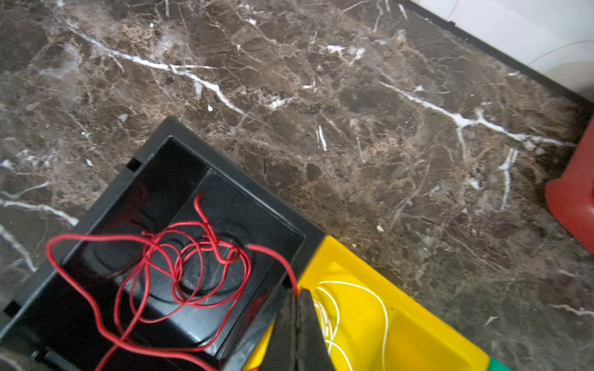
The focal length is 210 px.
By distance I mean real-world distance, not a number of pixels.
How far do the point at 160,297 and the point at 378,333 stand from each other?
0.197 meters

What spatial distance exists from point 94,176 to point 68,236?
4.17 inches

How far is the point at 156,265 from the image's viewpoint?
18.3cm

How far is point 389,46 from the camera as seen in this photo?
9.48 inches

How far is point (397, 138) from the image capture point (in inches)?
8.84

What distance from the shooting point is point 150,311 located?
178mm

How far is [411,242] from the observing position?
0.685 ft

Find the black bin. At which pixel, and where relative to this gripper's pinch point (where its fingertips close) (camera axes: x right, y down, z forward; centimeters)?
[241, 179], offset (-3.4, -5.4, 3.2)

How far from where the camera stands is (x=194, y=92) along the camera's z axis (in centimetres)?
21.4

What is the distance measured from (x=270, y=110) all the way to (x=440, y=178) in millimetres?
193

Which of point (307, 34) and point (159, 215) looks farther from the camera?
point (307, 34)

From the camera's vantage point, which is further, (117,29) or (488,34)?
(488,34)

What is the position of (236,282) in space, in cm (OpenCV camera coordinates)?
(-5.3, 8.1, 18.6)

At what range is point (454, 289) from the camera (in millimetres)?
205

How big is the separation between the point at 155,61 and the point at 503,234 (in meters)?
0.400

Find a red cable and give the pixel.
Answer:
(276, 255)

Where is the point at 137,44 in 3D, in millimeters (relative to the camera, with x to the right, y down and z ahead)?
(-165, -135, 216)

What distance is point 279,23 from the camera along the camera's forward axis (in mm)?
234

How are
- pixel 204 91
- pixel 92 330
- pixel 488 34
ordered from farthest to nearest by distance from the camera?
1. pixel 488 34
2. pixel 204 91
3. pixel 92 330
